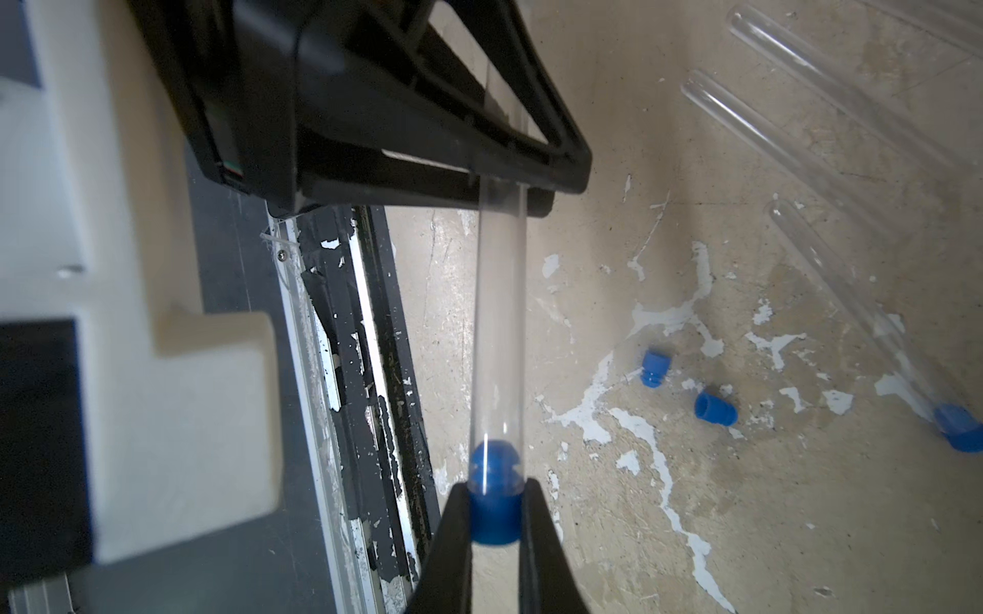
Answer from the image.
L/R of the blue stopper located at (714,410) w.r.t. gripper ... Right.
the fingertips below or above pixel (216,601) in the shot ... Above.
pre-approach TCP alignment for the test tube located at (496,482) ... 0.1 in right / 0.5 in up.
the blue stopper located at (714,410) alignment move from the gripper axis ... 5.5 in right / 2.5 in down.
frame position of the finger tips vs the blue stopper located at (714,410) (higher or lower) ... Lower.
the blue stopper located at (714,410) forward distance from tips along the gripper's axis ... 4.1 in.
